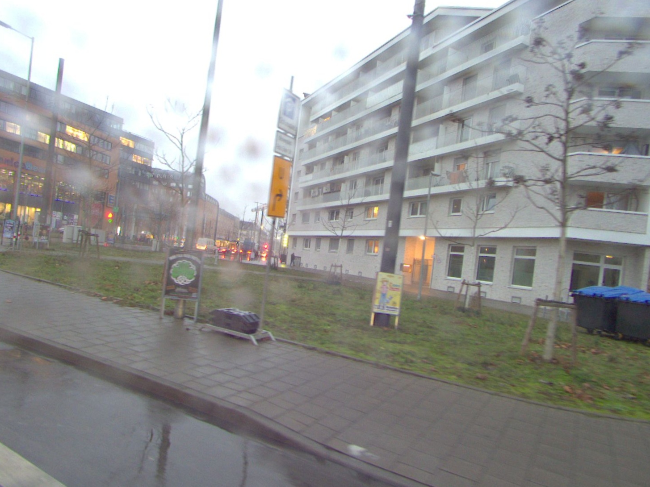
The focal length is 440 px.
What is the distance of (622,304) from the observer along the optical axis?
44.2 ft

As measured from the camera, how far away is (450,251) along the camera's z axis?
107 ft

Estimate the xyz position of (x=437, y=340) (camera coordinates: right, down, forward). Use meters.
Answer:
(2.35, 1.96, 9.35)

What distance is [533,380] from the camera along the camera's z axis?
6.70 meters

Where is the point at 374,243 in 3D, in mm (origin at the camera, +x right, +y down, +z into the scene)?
(4517, 14, 41573)

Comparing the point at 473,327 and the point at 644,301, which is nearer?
the point at 473,327

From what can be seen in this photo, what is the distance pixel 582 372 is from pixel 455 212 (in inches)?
1017

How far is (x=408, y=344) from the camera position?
8.63 m

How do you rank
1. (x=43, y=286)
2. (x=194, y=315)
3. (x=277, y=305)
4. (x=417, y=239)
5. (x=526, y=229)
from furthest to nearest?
(x=417, y=239) > (x=526, y=229) > (x=277, y=305) > (x=43, y=286) > (x=194, y=315)

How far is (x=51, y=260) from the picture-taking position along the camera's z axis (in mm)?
15244

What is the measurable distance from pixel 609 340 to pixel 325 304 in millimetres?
8331

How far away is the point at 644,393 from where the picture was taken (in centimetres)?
670

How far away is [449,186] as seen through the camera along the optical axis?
31590mm

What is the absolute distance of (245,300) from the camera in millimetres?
12110

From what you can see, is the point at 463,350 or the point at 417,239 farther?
the point at 417,239

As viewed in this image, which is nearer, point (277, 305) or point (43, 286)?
point (43, 286)

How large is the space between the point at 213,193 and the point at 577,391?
5.85 meters

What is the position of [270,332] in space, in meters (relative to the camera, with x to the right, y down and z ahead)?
(-0.94, 1.45, 7.37)

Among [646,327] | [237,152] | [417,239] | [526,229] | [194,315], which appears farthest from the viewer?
[417,239]

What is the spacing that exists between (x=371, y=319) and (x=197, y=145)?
5539 mm

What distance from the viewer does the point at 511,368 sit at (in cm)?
732

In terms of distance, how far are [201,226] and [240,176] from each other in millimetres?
1622

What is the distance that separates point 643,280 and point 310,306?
20.1 meters
